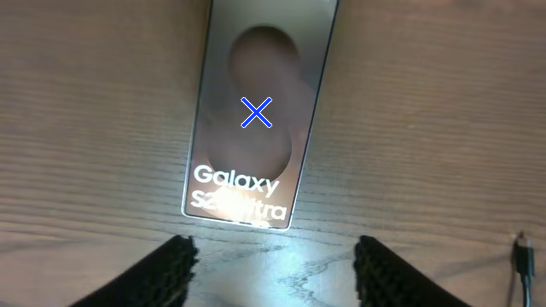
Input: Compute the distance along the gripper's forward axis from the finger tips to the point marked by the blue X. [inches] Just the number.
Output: 4.3
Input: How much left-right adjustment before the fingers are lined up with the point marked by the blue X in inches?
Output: 0.5 to the left
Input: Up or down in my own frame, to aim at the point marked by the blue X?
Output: up
